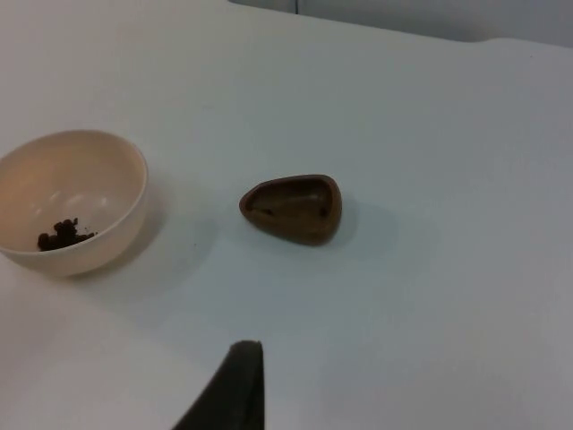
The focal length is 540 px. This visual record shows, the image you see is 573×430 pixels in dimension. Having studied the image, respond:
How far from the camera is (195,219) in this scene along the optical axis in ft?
1.726

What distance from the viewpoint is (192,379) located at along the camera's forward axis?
1.373 ft

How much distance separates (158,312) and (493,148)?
37.4 cm

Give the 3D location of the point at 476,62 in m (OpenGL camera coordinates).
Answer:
(0.234, 0.206, -0.674)

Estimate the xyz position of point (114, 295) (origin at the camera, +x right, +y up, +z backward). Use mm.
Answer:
(-148, -56, -474)

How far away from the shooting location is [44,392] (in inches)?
16.49

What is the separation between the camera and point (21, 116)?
25.49 inches

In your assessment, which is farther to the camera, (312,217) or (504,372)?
(312,217)

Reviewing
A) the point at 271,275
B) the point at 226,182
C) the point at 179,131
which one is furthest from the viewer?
the point at 179,131

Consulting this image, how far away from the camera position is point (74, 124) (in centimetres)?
63.3

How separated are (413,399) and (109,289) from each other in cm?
26.8

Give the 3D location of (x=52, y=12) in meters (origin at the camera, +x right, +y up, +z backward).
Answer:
(-0.342, 0.320, -0.809)

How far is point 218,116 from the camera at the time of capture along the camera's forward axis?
0.630m

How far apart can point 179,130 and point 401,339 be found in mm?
344

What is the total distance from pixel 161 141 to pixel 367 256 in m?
0.272

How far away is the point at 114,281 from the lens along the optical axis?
0.483 meters

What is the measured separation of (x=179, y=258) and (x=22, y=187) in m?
0.159

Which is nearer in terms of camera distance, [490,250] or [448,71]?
[490,250]

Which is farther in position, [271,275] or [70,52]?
[70,52]

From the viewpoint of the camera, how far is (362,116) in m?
0.617

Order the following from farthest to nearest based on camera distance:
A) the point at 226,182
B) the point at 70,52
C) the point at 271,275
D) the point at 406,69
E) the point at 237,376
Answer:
the point at 70,52 → the point at 406,69 → the point at 226,182 → the point at 271,275 → the point at 237,376

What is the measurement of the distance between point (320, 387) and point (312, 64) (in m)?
0.430

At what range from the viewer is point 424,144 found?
1.903ft
